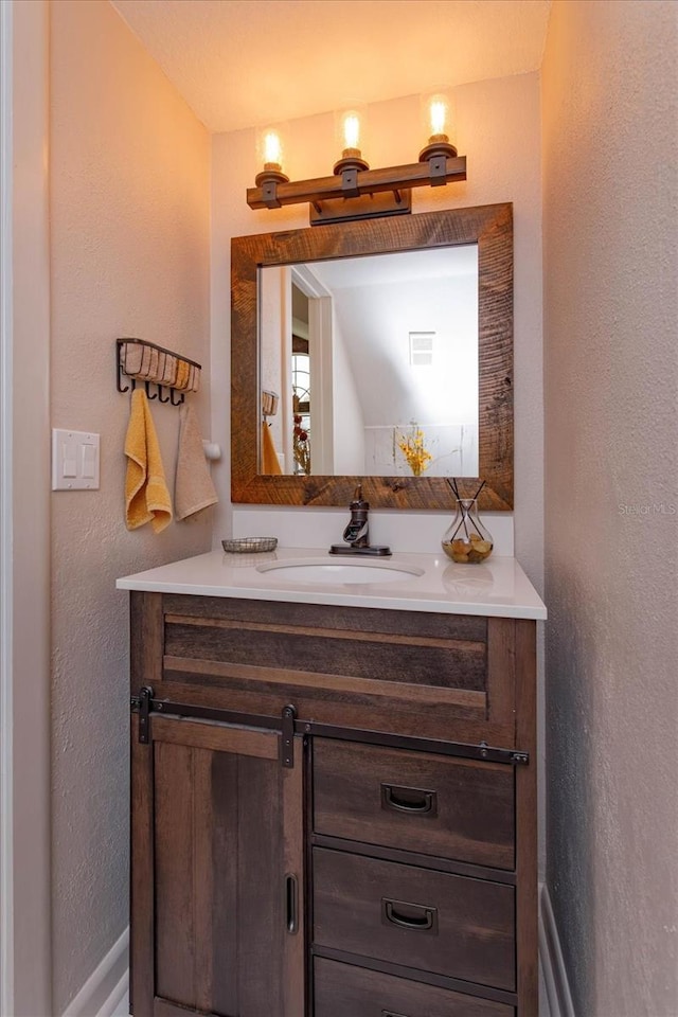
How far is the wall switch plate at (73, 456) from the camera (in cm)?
115.2
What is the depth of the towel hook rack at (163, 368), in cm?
135.7
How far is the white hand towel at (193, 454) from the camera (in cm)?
155.5
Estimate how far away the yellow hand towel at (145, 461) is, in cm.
134.3
